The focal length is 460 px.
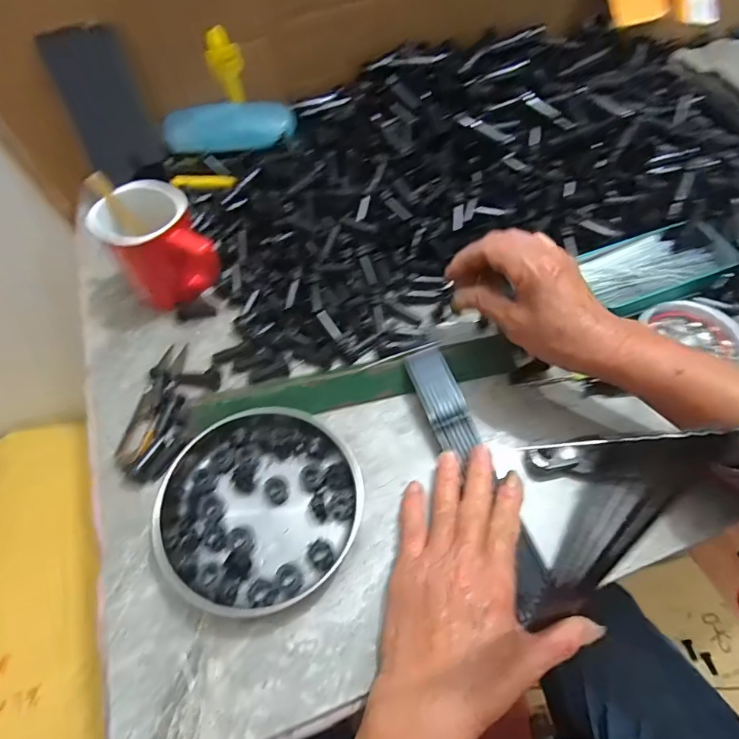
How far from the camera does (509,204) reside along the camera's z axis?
472mm

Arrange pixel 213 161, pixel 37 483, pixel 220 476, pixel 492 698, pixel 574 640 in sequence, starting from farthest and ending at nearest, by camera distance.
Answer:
pixel 37 483
pixel 213 161
pixel 220 476
pixel 574 640
pixel 492 698

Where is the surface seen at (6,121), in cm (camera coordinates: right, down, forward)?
(-40.5, -27.7, 51.9)

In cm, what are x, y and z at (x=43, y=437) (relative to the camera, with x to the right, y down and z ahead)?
(-55.8, 11.6, 79.6)

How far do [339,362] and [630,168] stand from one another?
0.395m

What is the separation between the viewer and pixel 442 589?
0.941ft

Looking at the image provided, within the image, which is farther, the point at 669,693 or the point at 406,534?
the point at 669,693

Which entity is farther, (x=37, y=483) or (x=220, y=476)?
(x=37, y=483)

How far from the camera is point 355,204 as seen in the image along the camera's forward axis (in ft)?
1.549

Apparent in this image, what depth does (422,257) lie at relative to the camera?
0.460 meters

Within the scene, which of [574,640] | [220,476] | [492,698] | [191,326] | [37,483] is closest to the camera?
[492,698]

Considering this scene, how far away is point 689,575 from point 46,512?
134.0 centimetres

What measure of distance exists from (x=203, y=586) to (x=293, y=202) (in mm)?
377

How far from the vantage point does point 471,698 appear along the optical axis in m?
0.254

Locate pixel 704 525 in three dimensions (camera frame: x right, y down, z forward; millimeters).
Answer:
(238, 111, 328)

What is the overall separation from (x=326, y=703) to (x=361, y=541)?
98 millimetres

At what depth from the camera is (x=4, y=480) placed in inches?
30.91

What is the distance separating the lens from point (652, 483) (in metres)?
0.347

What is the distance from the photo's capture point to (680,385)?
297 millimetres

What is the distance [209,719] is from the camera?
0.931ft

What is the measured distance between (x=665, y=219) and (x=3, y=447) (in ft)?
3.332

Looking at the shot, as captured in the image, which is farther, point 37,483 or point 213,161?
point 37,483

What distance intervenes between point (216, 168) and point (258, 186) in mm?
92
